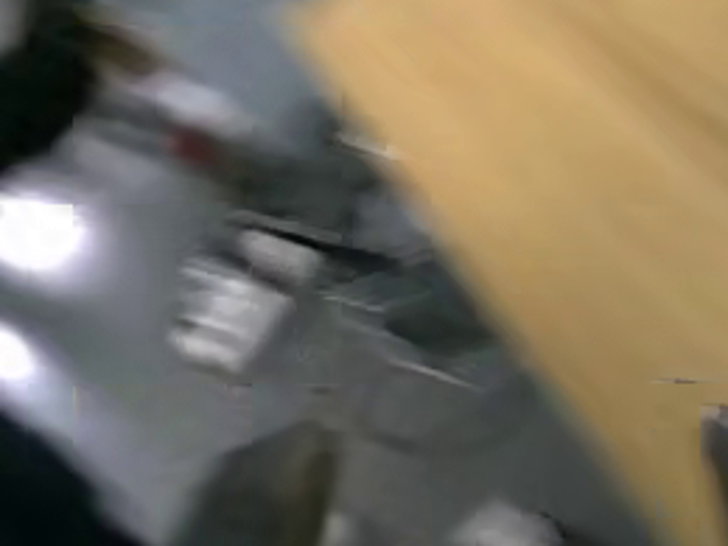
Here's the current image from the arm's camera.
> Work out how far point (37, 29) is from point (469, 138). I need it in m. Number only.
0.239
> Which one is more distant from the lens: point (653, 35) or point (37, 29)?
point (653, 35)
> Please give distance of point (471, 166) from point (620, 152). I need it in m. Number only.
0.078
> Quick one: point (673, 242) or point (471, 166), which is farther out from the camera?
point (471, 166)
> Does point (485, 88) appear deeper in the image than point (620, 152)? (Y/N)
Y
